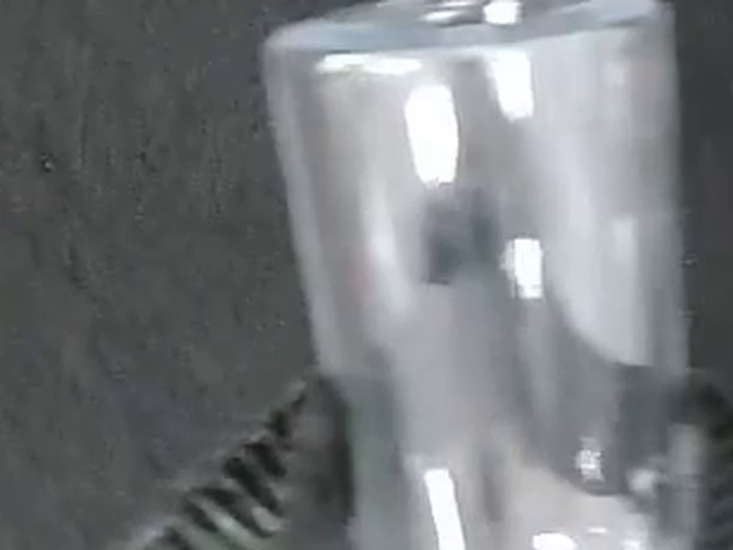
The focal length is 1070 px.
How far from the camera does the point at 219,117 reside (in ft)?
0.644

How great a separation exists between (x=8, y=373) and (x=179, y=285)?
0.035 meters

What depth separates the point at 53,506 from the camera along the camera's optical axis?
205 mm

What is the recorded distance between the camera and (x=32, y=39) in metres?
0.201

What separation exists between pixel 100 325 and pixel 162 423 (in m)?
0.021

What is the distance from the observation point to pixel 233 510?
11.0cm

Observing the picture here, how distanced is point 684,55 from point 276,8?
7.2 cm

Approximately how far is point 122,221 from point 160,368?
2.7 centimetres

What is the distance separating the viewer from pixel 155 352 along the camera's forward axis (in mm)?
201

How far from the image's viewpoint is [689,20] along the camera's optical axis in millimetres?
183

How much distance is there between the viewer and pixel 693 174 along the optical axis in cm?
18.5

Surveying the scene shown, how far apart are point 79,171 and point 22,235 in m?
0.016

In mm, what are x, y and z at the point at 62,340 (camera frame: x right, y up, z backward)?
(-54, -12, -203)

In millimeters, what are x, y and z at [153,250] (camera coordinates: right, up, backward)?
(-38, 4, -199)

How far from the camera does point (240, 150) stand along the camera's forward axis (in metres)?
0.196

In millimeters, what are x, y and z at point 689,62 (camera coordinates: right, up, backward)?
(56, 37, -183)

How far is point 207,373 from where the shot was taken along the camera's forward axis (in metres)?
0.199

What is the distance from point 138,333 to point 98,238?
0.018 metres
